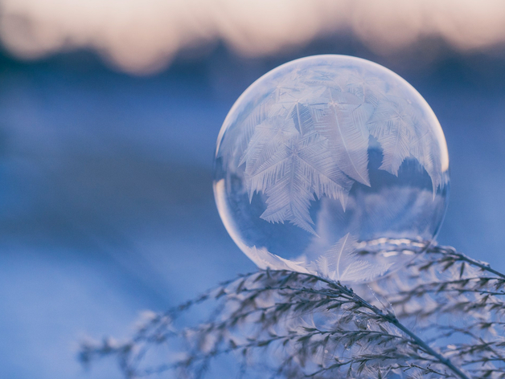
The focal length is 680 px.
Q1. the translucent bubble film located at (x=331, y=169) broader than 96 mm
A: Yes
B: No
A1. B

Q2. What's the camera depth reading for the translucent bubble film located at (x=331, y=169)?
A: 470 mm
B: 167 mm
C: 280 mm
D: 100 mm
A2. B

